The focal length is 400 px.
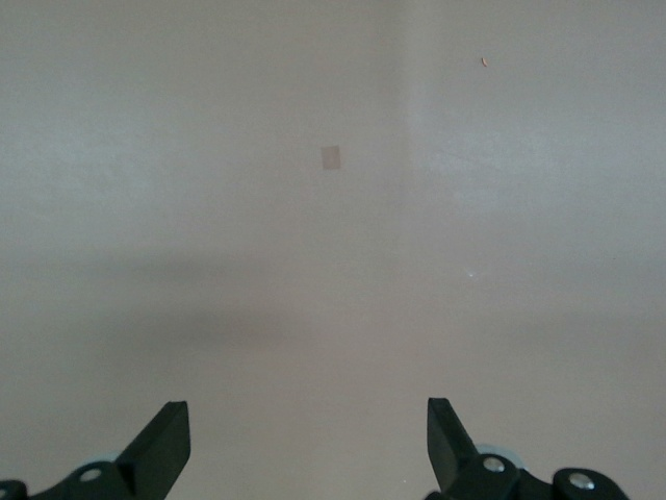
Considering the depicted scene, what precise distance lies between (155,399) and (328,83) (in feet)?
1.629

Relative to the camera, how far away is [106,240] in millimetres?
543

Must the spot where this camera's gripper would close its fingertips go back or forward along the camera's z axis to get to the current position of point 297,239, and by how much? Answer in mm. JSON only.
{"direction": "forward", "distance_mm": 380}

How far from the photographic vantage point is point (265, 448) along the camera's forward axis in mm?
583

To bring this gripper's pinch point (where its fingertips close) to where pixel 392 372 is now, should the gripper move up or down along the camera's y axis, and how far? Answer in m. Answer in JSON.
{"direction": "down", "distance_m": 0.104}

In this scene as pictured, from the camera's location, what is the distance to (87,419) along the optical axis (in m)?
0.575

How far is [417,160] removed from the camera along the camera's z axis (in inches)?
20.93

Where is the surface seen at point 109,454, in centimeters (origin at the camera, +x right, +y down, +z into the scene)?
(-32.9, 29.1, 58.1)

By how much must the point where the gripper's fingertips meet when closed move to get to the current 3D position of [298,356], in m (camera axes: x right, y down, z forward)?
(-0.043, 0.081, 0.401)

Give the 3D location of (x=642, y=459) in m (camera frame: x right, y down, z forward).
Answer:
(0.446, 0.299, 0.584)

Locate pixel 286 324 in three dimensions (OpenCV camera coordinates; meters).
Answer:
(-0.069, 0.097, 0.559)

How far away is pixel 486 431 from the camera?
579mm

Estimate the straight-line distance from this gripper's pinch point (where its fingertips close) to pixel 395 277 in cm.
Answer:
39.9

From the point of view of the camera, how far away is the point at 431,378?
569 mm

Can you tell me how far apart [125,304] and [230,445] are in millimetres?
251

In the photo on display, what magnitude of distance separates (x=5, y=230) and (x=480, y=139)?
0.647 m

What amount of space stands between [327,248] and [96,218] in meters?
0.314

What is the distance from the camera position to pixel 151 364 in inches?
22.27

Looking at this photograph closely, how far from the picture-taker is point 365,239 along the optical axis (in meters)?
0.545

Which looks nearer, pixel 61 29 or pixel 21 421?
pixel 61 29

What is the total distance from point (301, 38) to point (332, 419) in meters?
0.518

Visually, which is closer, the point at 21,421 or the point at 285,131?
the point at 285,131

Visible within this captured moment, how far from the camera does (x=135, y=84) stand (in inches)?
20.41

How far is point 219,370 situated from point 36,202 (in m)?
0.333
